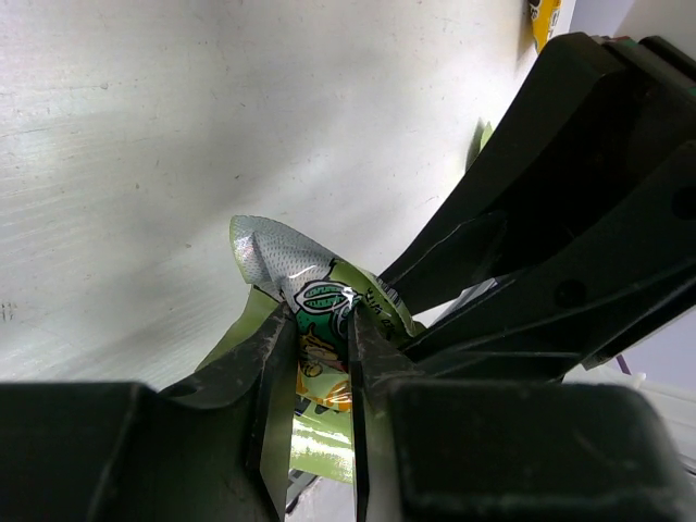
1. How far is the spot at (154,165) from where the picture was taken? (in mm) Just the number.
159
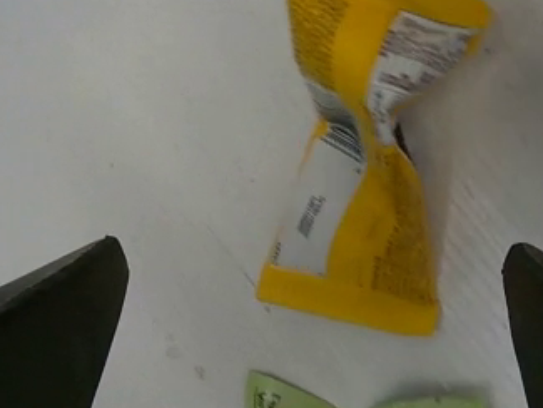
2. How far is the spot at (102,82) from where the picture was taken? (in mm) Just the number.
276
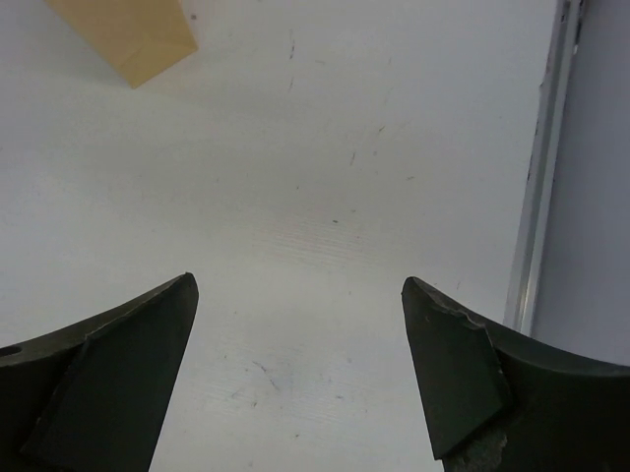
3. How far is the spot at (335,355) from where the picture was taken? (in mm) Just the number.
380
